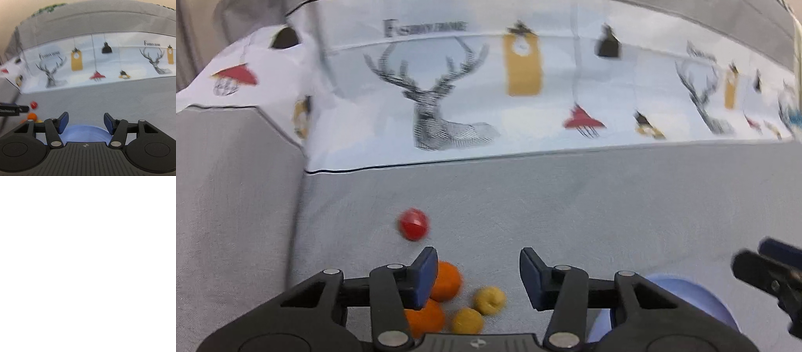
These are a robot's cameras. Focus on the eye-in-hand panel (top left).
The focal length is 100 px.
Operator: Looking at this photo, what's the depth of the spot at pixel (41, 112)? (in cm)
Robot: around 36.7 centimeters
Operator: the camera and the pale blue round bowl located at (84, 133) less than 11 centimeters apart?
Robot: no
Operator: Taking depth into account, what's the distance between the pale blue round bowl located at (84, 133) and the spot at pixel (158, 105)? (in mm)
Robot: around 282 millimeters
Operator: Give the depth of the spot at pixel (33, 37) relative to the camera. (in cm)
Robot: around 49.2 centimeters
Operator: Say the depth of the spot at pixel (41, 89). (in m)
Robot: around 0.507 meters
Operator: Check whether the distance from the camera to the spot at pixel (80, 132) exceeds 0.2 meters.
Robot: yes
